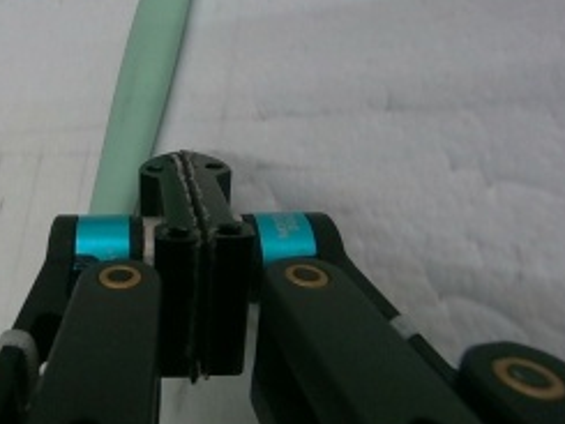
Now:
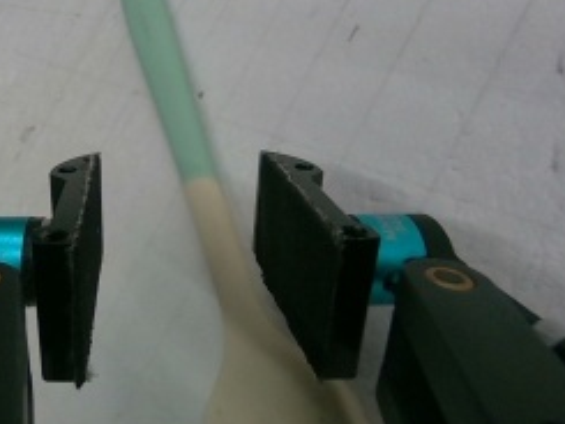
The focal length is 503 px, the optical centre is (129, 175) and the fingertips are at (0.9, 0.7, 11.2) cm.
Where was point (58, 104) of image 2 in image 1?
out of view
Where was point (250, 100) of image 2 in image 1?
out of view
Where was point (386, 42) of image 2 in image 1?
[18, 211]
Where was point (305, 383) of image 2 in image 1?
out of view
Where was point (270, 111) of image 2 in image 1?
out of view
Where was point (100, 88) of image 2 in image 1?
out of view
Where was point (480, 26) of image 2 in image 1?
[64, 192]
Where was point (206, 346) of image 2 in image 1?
out of view
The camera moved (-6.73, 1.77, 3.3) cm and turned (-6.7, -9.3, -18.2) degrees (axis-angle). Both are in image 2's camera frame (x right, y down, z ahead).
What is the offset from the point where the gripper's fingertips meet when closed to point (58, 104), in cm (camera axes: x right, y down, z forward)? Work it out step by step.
Same point in image 1: out of view, so can't triangulate
Depth ≈ 19.6 cm
Right of the camera = (x − centre x) × depth ÷ focal length = (58 − 129) × 19.6 ÷ 503 = -2.8 cm
Down from the camera = (y − centre y) × depth ÷ focal length = (104 − 175) × 19.6 ÷ 503 = -2.8 cm
Offset = (right, down, depth) − fingertips = (-2.8, -2.8, 19.6) − (0.9, 0.7, 11.2) = (-3.7, -3.5, 8.4) cm
Is that point where the fingertips would close? no
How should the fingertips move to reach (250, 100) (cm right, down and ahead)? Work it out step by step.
Same point in image 1: out of view, so can't triangulate
Depth ≈ 13.6 cm
Right of the camera = (x − centre x) × depth ÷ focal length = (250 − 129) × 13.6 ÷ 503 = 3.3 cm
Down from the camera = (y − centre y) × depth ÷ focal length = (100 − 175) × 13.6 ÷ 503 = -2.0 cm
Offset = (right, down, depth) − fingertips = (3.3, -2.0, 13.6) − (0.9, 0.7, 11.2) = (2.4, -2.7, 2.4) cm
Is that point where the fingertips would close? no
